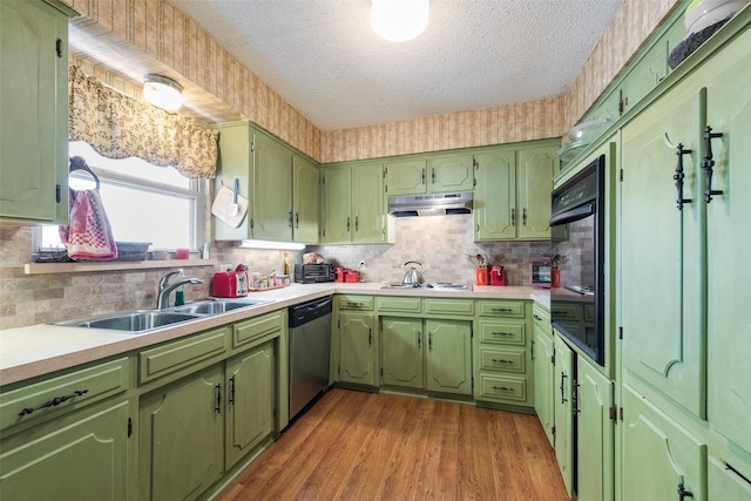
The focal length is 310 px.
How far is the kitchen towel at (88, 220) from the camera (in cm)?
143.0
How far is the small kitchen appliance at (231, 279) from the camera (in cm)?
222.5
